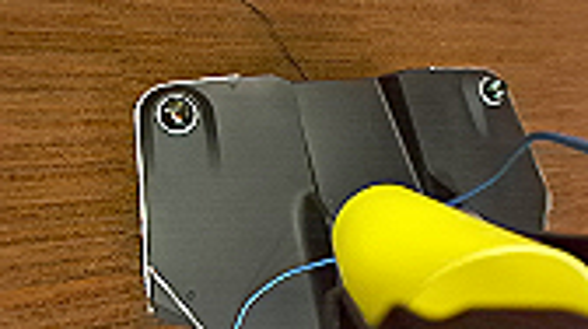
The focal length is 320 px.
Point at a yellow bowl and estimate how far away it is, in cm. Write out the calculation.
Pixel: (446, 253)
Edge pixels: (338, 257), (547, 246)
Size in pixels = sqrt((547 - 338)**2 + (257 - 246)**2) = 209 px
Real size ~ 8.9 cm
Depth = focal length * real size / size in pixels = 320 * 8.9 / 209 = 13.6 cm
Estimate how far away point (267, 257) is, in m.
0.403
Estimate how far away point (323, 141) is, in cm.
50.5
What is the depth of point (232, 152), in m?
0.434
